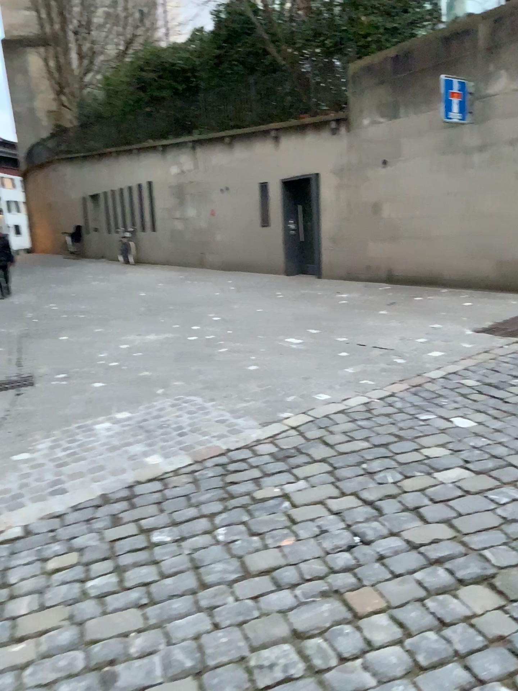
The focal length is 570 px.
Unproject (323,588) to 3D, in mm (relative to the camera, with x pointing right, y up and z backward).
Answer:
(236, -896, -2053)

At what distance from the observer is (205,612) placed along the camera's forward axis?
200 cm

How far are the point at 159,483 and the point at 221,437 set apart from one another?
616mm

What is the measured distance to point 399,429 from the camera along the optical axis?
3439mm

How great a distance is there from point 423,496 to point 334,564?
640 mm

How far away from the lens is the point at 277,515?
102 inches

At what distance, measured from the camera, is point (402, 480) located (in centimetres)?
279

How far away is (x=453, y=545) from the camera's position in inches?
87.5

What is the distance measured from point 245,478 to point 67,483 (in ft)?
3.25

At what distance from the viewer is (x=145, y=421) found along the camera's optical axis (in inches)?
156

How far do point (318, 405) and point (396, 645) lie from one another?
89.8 inches

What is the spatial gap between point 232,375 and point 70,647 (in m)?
3.04

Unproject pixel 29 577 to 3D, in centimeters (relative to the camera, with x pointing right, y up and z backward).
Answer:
(-92, -96, -231)

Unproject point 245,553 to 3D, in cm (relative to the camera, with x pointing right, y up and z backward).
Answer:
(-5, -87, -232)

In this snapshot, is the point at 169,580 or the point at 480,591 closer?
the point at 480,591

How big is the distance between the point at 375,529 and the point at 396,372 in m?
2.28

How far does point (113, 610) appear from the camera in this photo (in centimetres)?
206

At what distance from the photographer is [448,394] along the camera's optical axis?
13.1 feet

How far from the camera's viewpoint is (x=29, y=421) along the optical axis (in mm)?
4203
